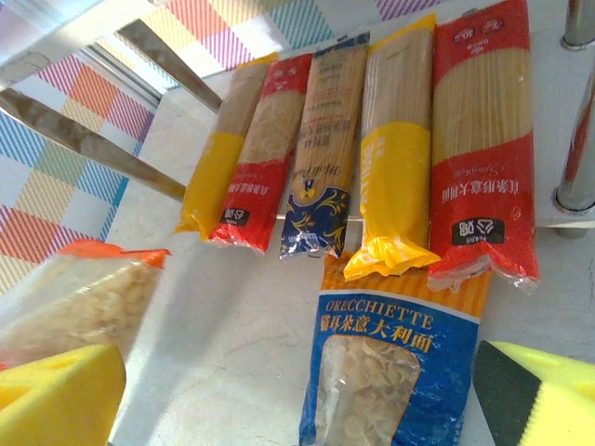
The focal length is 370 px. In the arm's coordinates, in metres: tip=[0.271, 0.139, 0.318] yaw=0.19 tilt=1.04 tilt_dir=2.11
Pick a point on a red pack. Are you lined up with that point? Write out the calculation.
Red pack: at (255, 192)
Going straight down, the gripper lands at: (466, 399)
Offset right in the picture: about -0.177 m
Offset up in the picture: about 0.224 m
Picture right, in the arm's axes = (cos(yaw), sin(yaw)) = (cos(0.19), sin(0.19)) = (0.982, 0.189)
Picture up, in the arm's axes = (-sin(yaw), cos(yaw)) = (-0.189, 0.982)
Move = offset right * picture right + offset up * picture up = -0.177 * (0.982, 0.189) + 0.224 * (-0.189, 0.982) = (-0.216, 0.187) m
New position = tip + move = (0.271, 0.139) + (-0.216, 0.187) = (0.055, 0.326) m
Distance to move = sqrt((-0.216)^2 + 0.187^2) = 0.286 m
Lined up (within 0.02 m)? 0.286 >= 0.02, so no
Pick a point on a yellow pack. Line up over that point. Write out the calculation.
Yellow pack: at (395, 164)
Going straight down, the gripper lands at: (466, 399)
Offset right in the picture: about -0.008 m
Offset up in the picture: about 0.192 m
Picture right, in the arm's axes = (cos(yaw), sin(yaw)) = (cos(0.19), sin(0.19)) = (0.982, 0.189)
Picture up, in the arm's axes = (-sin(yaw), cos(yaw)) = (-0.189, 0.982)
Move = offset right * picture right + offset up * picture up = -0.008 * (0.982, 0.189) + 0.192 * (-0.189, 0.982) = (-0.044, 0.187) m
New position = tip + move = (0.271, 0.139) + (-0.044, 0.187) = (0.227, 0.326) m
Distance to move = sqrt((-0.044)^2 + 0.187^2) = 0.192 m
Lined up to begin with (within 0.02 m)? 0.192 >= 0.02, so no
